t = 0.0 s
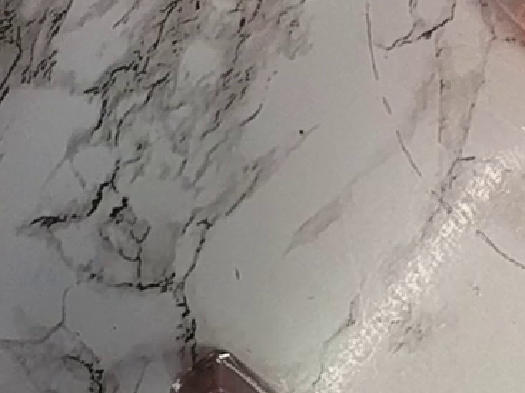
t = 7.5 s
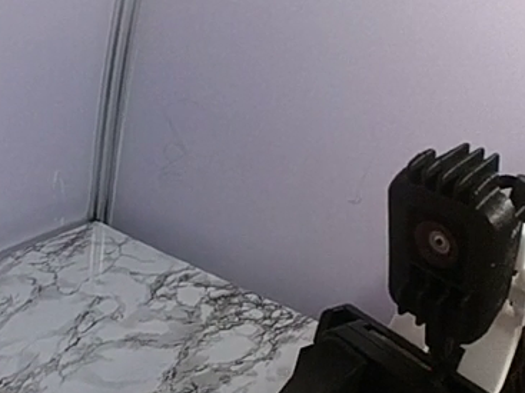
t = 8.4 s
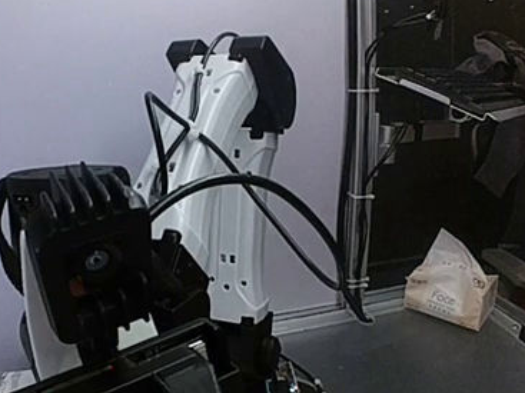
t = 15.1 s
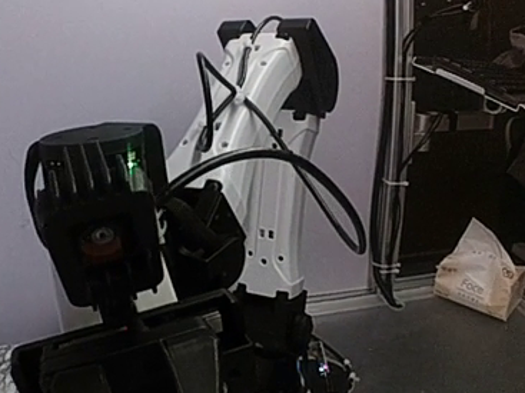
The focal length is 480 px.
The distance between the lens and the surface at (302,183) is 494mm.
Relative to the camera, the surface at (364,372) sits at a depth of 602mm.
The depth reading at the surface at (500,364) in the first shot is 141mm.
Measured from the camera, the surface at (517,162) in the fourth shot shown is 1287mm away.
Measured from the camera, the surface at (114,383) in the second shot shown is 478mm away.
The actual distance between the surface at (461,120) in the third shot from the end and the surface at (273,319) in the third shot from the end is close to 376mm.
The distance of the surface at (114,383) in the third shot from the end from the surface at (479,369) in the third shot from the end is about 426mm.
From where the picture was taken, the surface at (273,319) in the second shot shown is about 668mm away.
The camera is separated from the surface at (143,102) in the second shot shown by 807mm.
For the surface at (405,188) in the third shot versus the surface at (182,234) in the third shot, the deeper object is the surface at (405,188) in the third shot.
